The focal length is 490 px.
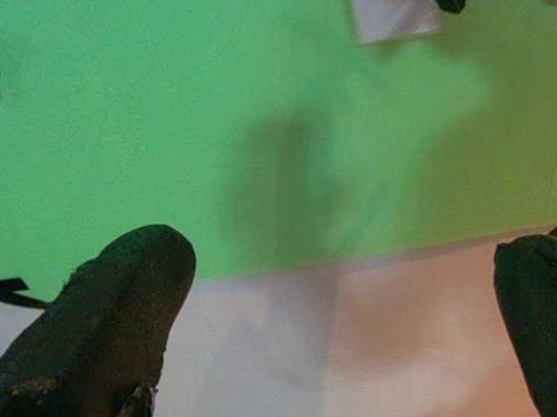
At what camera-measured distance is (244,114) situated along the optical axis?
361mm

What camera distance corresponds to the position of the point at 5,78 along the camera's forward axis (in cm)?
32.9

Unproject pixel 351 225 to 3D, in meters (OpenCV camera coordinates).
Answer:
(0.065, 0.015, 0.430)

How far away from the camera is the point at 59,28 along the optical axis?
1.027ft

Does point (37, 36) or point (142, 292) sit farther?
point (37, 36)

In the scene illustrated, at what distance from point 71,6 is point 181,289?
0.907 feet

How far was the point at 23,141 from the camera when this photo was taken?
0.36 metres

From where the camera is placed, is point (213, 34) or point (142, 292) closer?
point (142, 292)

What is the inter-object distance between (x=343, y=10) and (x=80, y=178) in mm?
231

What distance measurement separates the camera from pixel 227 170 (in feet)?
1.27

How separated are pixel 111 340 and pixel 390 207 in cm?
37.4

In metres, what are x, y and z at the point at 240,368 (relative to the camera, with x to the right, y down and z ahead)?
(-0.043, 0.178, 0.543)

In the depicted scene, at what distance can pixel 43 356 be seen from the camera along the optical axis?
6.2cm

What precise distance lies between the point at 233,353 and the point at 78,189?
0.25 metres

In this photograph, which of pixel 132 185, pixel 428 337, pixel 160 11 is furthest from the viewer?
pixel 428 337

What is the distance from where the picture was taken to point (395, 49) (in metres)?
0.34

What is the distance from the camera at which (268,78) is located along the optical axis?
1.133 feet

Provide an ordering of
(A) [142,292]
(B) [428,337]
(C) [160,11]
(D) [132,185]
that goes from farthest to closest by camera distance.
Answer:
(B) [428,337]
(D) [132,185]
(C) [160,11]
(A) [142,292]

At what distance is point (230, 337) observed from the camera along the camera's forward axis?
1.667ft

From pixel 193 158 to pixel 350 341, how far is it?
0.28 m

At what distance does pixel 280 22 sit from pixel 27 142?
0.661 ft

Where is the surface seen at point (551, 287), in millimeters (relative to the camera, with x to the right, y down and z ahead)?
(46, 13, 79)

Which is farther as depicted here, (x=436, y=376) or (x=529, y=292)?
(x=436, y=376)
